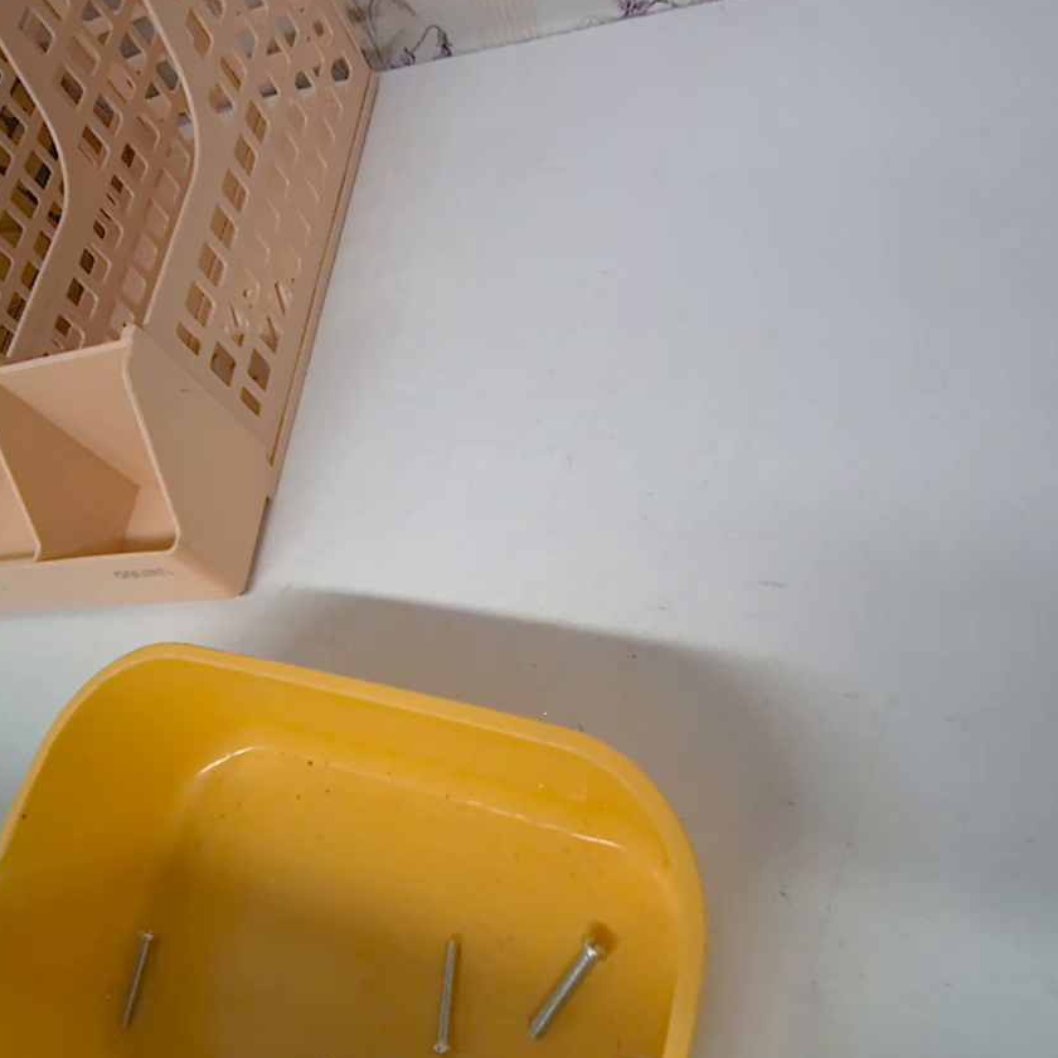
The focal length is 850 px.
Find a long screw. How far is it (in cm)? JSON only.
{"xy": [592, 947], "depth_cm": 26.5}
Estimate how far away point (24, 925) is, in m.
0.312
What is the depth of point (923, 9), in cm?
36.1
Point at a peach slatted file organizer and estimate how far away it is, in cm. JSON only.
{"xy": [106, 39], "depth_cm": 42.8}
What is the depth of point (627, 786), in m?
0.219
